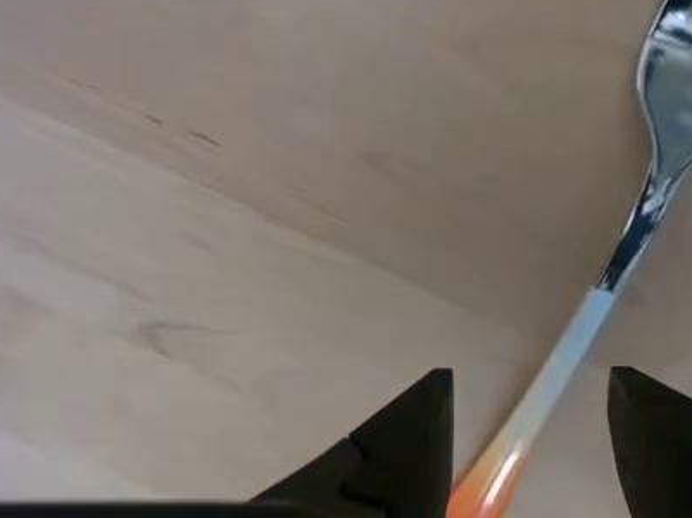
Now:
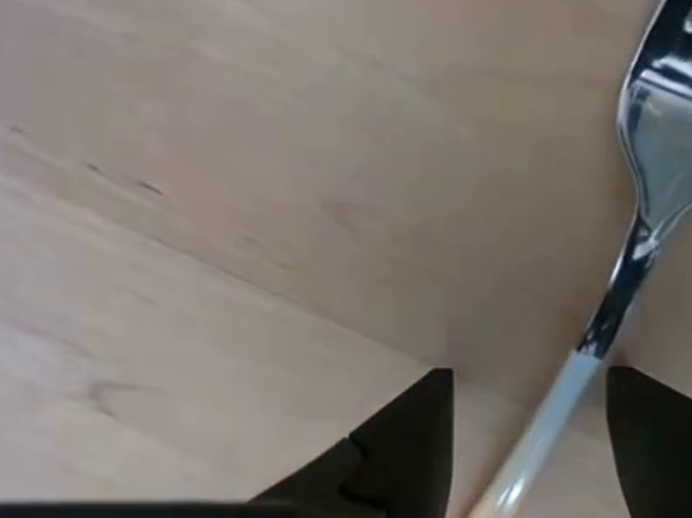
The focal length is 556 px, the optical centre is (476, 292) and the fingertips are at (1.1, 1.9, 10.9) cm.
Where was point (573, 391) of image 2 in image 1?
[589, 329]
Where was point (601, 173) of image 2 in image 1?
[617, 126]
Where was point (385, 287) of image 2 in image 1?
[416, 230]
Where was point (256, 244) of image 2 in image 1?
[299, 192]
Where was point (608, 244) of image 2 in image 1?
[623, 191]
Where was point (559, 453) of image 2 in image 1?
[573, 389]
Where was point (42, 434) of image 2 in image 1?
[100, 373]
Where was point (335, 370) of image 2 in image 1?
[368, 308]
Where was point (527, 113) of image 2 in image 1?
[553, 74]
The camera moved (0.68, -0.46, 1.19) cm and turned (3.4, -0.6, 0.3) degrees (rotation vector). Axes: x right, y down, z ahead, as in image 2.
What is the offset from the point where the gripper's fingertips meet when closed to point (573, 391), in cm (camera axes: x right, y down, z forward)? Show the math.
In image 1: (589, 329)
Lens distortion: small
With the camera's turn undone = (589, 329) rotated by (-3.4, 0.6, -0.3) degrees = (596, 362)
Shift in y = 362 − 391 = -29 px
Pixels from centre = 362 − 292 = 70 px
Depth = (focal length × move down − pixels from centre × move ahead) / shift = (556 × (-0.46) − 70 × 1.19) / (-29) = (-255.76 − 83.3) / (-29) = -339.06 / (-29) = 11.7 cm
Right of the camera = (x − centre x) × depth / focal length = (573 − 476) × 11.7 / 556 = 2.0 cm
Down from the camera = (y − centre y) × depth / focal length = (391 − 292) × 11.7 / 556 = 2.1 cm
From the fingertips = (right, down, depth) − fingertips = (2.0, 2.1, 11.7) − (1.1, 1.9, 10.9) = (0.9, 0.2, 0.8) cm
If I closed now, would that point be between the fingertips? maybe
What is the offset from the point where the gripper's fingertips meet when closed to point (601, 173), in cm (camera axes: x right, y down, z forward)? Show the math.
In image 1: (617, 126)
Lens distortion: small, but the parallax is too slight for a reliable depth
Depth by eye ≈ 9.4 cm
Right of the camera = (x − centre x) × depth / focal length = (601 − 476) × 9.4 / 556 = 2.1 cm
Down from the camera = (y − centre y) × depth / focal length = (173 − 292) × 9.4 / 556 = -2.0 cm
From the fingertips = (right, down, depth) − fingertips = (2.1, -2.0, 9.4) − (1.1, 1.9, 10.9) = (1.0, -3.9, -1.5) cm
If I closed now, would that point be between the fingertips? no
